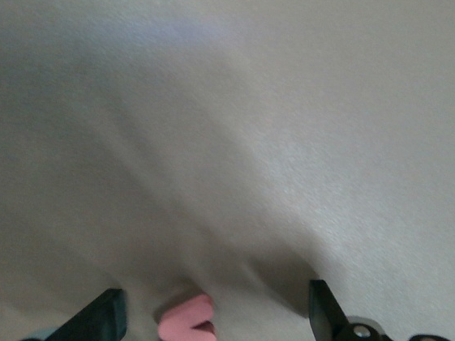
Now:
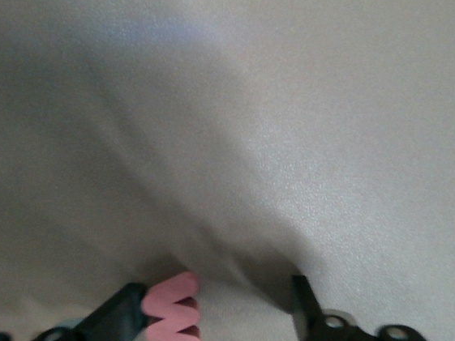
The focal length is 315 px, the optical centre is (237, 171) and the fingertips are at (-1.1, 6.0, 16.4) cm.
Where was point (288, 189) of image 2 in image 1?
[299, 192]
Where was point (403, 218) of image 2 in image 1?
[418, 220]
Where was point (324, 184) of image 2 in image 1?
[336, 186]
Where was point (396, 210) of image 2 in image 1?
[411, 212]
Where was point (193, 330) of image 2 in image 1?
out of view
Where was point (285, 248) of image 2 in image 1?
[301, 251]
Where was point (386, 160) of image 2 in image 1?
[399, 163]
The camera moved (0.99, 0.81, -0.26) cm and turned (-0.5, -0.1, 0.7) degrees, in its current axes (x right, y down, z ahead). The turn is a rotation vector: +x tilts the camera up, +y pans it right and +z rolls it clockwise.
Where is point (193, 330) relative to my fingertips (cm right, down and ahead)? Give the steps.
In image 1: out of view, so can't triangulate
Depth ≈ 14.6 cm
Right of the camera = (x − centre x) × depth ÷ focal length = (193 − 237) × 14.6 ÷ 315 = -2.0 cm
Down from the camera = (y − centre y) × depth ÷ focal length = (330 − 171) × 14.6 ÷ 315 = 7.4 cm
Offset = (right, down, depth) − fingertips = (-2.0, 7.4, 14.6) − (-1.1, 6.0, 16.4) = (-0.9, 1.4, -1.8) cm
Would the fingertips close on that exact spot? maybe
